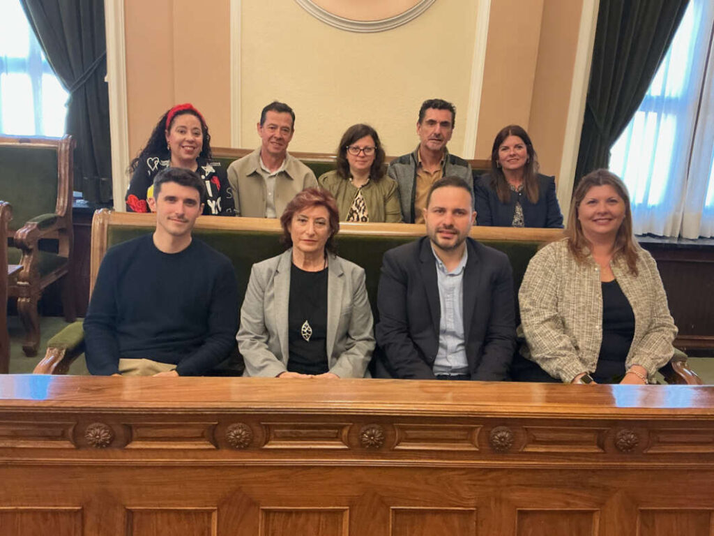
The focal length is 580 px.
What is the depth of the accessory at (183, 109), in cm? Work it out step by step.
Edge pixels: (165, 123), (205, 120)
True size: about 18.2 cm
Size in the image = sqrt((205 - 165)^2 + (123 - 120)^2) = 40 px
Depth = focal length * true size / size in the image = 580 * 18.2 / 40 = 263.9 cm
